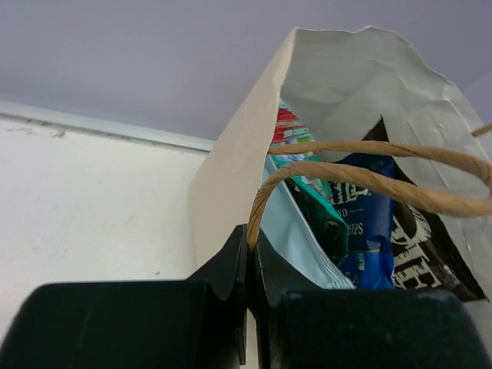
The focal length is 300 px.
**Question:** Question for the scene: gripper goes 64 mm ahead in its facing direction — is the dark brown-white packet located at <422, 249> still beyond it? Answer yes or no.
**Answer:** no

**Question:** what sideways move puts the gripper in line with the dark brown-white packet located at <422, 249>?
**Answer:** 15.4 cm right

